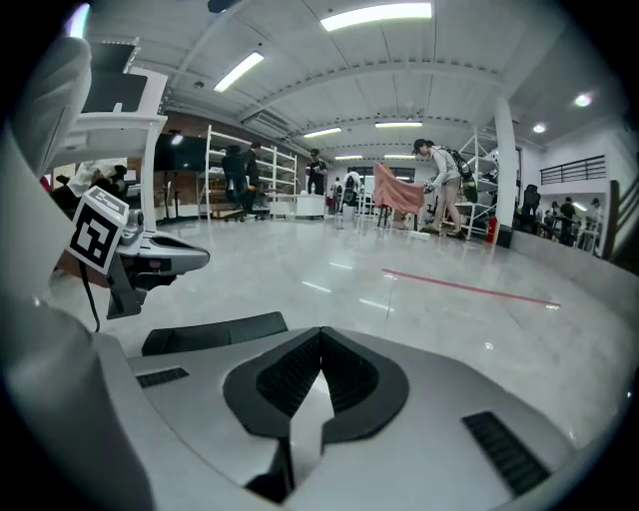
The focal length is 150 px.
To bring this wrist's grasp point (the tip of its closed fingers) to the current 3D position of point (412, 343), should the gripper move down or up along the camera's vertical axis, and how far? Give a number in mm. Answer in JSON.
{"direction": "down", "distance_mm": 111}

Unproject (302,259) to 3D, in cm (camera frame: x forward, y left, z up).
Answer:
(62.7, 8.9, -2.4)

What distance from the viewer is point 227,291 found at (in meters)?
0.362

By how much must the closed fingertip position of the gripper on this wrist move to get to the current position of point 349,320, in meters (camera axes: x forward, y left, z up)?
(0.188, -0.063, -0.085)

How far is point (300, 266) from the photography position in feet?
1.823

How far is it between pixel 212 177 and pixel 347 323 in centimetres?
406.2

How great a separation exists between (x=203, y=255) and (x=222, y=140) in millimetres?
4172

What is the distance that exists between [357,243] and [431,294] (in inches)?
24.90

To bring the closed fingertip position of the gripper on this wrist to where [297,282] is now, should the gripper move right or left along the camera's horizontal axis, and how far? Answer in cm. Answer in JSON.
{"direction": "left", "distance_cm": 7.1}

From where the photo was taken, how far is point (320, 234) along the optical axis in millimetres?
1232

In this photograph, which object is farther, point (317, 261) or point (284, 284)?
point (317, 261)

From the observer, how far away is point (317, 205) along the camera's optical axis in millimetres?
2561

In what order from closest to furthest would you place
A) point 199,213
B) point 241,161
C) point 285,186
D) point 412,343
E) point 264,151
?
1. point 412,343
2. point 241,161
3. point 199,213
4. point 264,151
5. point 285,186

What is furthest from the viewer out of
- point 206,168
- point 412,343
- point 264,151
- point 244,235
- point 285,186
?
point 285,186

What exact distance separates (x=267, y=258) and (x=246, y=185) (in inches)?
75.77

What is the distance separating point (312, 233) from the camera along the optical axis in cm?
127.2

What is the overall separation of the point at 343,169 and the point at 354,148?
1.021m

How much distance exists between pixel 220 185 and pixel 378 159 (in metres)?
6.085

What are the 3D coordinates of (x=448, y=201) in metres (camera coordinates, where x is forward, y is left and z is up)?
(1.643, -1.718, 0.729)

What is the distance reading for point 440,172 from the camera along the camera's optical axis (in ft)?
4.833

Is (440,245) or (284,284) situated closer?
(284,284)

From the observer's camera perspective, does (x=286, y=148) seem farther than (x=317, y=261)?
Yes

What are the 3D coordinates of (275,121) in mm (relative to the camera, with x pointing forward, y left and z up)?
(3260, 1331, 3693)

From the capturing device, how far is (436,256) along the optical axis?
0.766 meters

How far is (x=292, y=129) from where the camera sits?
400.6 centimetres

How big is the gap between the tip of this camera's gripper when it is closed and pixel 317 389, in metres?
0.136

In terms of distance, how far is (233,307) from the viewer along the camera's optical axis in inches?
12.03
